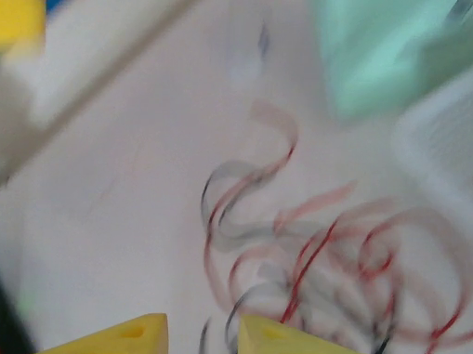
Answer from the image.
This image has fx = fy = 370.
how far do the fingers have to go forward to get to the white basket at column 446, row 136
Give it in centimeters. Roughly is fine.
26

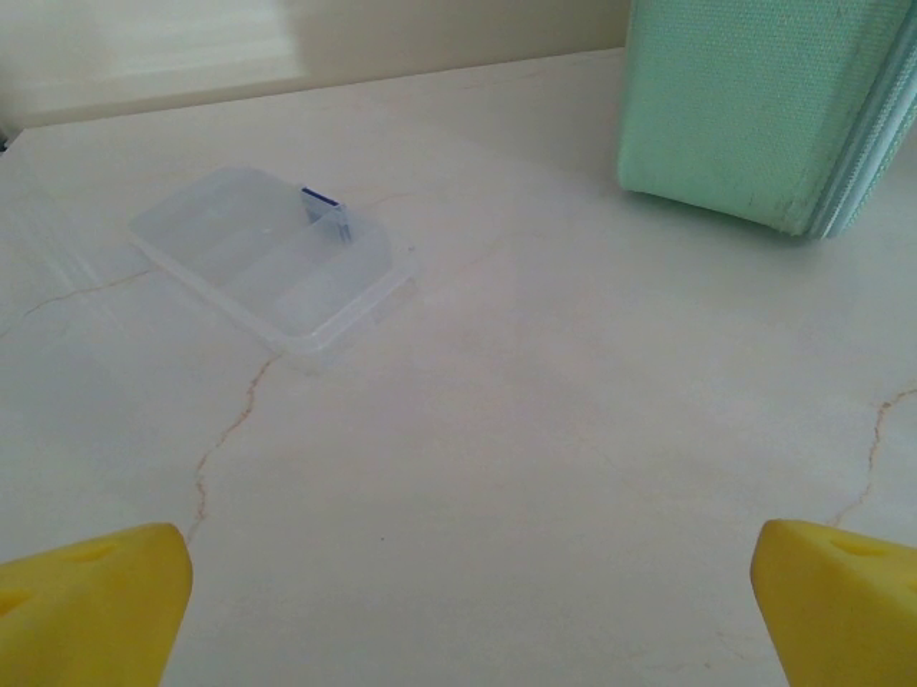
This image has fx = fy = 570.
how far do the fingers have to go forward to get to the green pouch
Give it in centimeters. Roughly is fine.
13

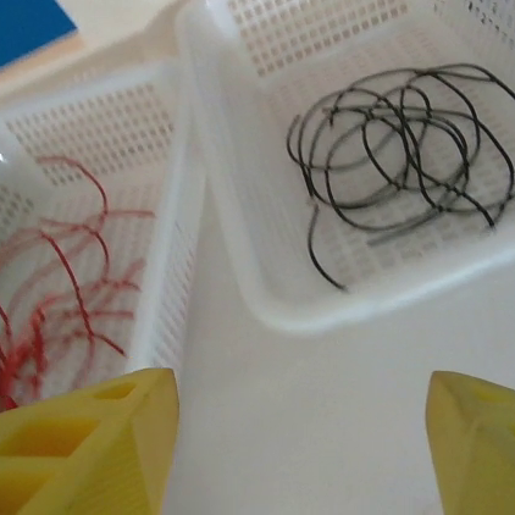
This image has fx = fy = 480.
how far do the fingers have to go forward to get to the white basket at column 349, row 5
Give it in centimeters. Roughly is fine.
44

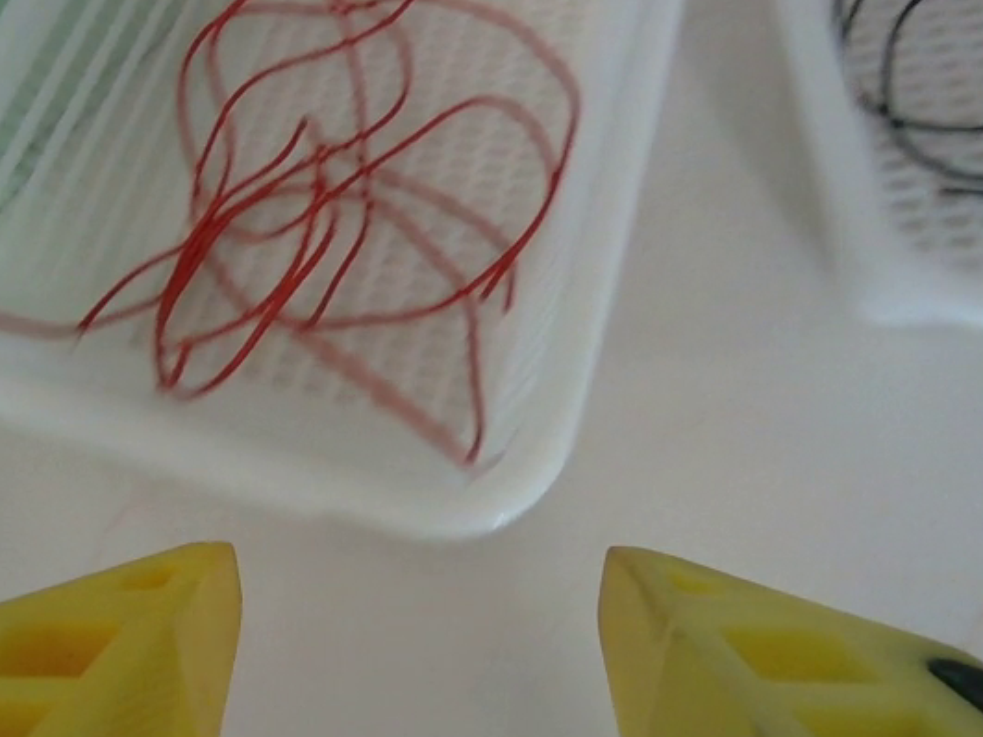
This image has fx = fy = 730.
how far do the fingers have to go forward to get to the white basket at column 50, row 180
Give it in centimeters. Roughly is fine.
24

